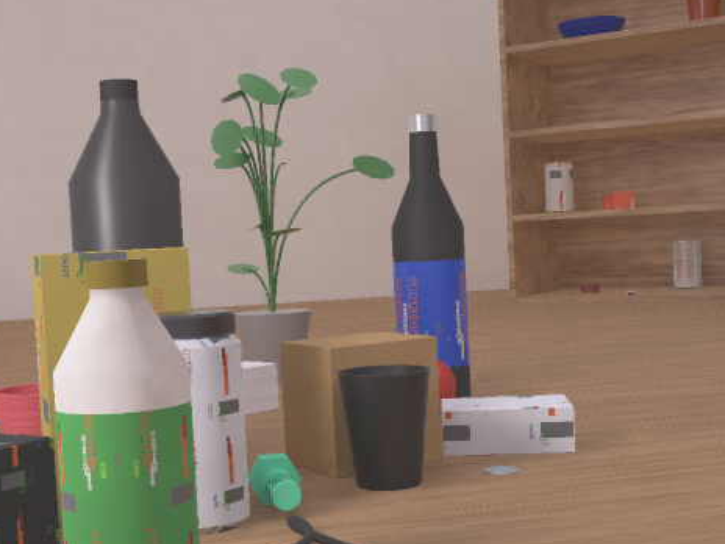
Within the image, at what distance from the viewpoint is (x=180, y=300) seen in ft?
2.471

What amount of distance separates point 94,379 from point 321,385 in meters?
0.350

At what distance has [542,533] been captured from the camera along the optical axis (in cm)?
66.1

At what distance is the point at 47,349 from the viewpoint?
28.41 inches

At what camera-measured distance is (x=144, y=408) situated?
0.517 meters

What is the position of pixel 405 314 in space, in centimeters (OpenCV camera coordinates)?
(4.4, 4.5, 118.0)

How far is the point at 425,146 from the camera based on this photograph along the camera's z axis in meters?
1.185

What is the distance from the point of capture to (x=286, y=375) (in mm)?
895

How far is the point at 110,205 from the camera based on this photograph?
2.843 feet

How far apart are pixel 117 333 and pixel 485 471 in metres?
0.389

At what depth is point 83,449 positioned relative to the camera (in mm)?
517

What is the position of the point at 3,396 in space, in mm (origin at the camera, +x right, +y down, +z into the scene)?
(-255, 88, 800)

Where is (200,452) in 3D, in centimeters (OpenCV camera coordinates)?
(-9.8, 10.9, 68.4)

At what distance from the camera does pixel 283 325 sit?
140.9 centimetres
